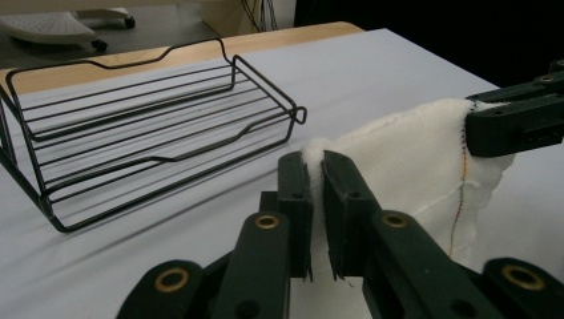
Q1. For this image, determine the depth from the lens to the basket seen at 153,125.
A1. 281 millimeters

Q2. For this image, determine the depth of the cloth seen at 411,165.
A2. 105 millimeters

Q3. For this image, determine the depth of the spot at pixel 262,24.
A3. 1665 millimeters

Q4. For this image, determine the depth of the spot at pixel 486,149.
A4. 126 millimeters

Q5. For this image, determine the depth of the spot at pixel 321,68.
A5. 426 millimeters

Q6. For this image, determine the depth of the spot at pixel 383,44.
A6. 534 millimeters

